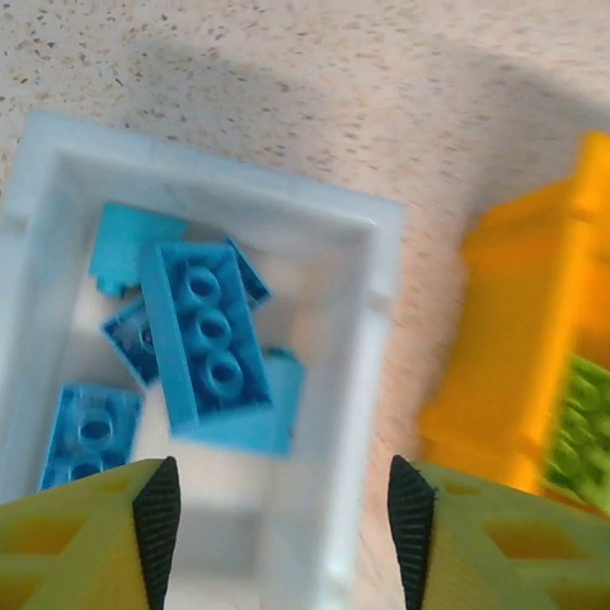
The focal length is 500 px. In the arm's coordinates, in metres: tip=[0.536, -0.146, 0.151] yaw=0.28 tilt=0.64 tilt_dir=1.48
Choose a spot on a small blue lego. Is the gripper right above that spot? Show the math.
Small blue lego: at (206, 346)
Going straight down, the gripper lands at: (219, 425)
Error right in the image ≈ -0.007 m
Error up in the image ≈ 0.029 m
Image right, in the arm's axes = (cos(yaw), sin(yaw)) = (cos(0.28), sin(0.28)) = (0.961, 0.276)
Image up, in the arm's axes = (-sin(yaw), cos(yaw)) = (-0.276, 0.961)
Move = error right * image right + error up * image up = -0.007 * (0.961, 0.276) + 0.029 * (-0.276, 0.961) = (-0.015, 0.026) m
Target = tip + move = (0.536, -0.146) + (-0.015, 0.026) = (0.521, -0.120) m
Length of the move = sqrt((-0.015)^2 + 0.026^2) = 0.030 m
Lined up (within 0.02 m)? 0.030 >= 0.02, so no
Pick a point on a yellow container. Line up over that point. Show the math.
Yellow container: at (576, 263)
Going straight down, the gripper lands at: (219, 425)
Error right in the image ≈ 0.122 m
Error up in the image ≈ 0.060 m
Image right, in the arm's axes = (cos(yaw), sin(yaw)) = (cos(0.28), sin(0.28)) = (0.961, 0.276)
Image up, in the arm's axes = (-sin(yaw), cos(yaw)) = (-0.276, 0.961)
Move = error right * image right + error up * image up = 0.122 * (0.961, 0.276) + 0.060 * (-0.276, 0.961) = (0.101, 0.091) m
Target = tip + move = (0.536, -0.146) + (0.101, 0.091) = (0.637, -0.055) m
Length of the move = sqrt(0.101^2 + 0.091^2) = 0.136 m
Lined up to begin with (within 0.02 m)? 0.136 >= 0.02, so no
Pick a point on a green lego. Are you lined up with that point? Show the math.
Green lego: at (606, 412)
Going straight down, the gripper lands at: (219, 425)
Error right in the image ≈ 0.186 m
Error up in the image ≈ 0.000 m
Image right, in the arm's axes = (cos(yaw), sin(yaw)) = (cos(0.28), sin(0.28)) = (0.961, 0.276)
Image up, in the arm's axes = (-sin(yaw), cos(yaw)) = (-0.276, 0.961)
Move = error right * image right + error up * image up = 0.186 * (0.961, 0.276) + 0.000 * (-0.276, 0.961) = (0.179, 0.051) m
Target = tip + move = (0.536, -0.146) + (0.179, 0.051) = (0.715, -0.095) m
Length of the move = sqrt(0.179^2 + 0.051^2) = 0.186 m
Lined up (within 0.02 m)? 0.186 >= 0.02, so no
